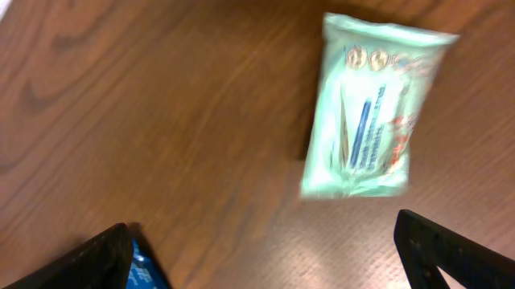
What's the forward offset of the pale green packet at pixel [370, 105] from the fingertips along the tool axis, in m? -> 0.115 metres
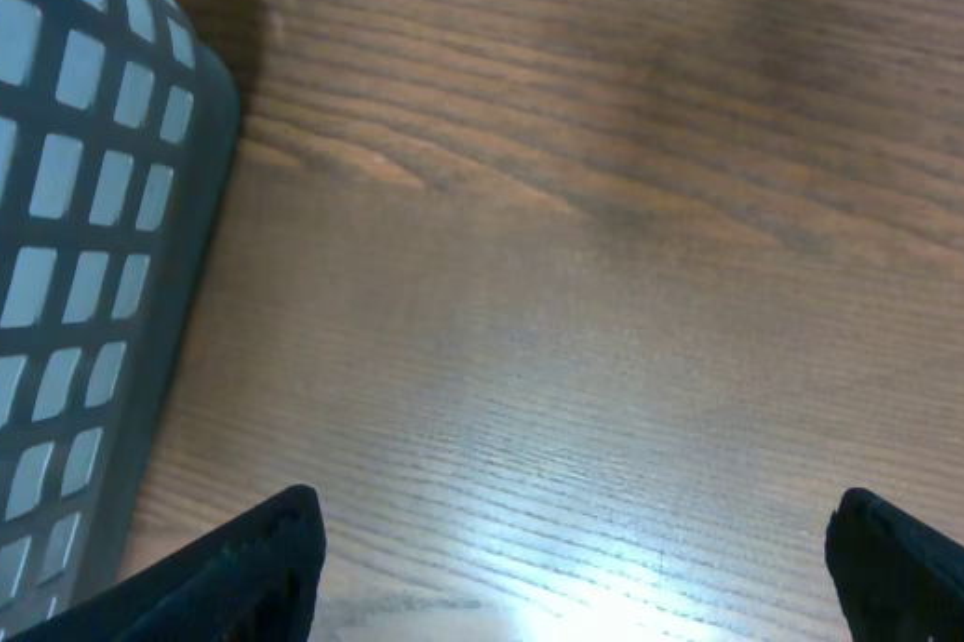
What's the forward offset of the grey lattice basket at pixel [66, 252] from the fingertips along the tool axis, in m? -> 0.118 metres
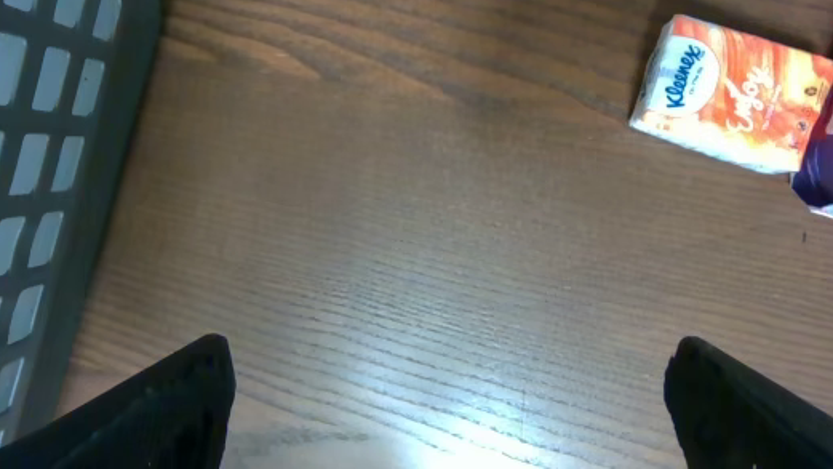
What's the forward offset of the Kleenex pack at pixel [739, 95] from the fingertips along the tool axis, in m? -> 0.152 metres
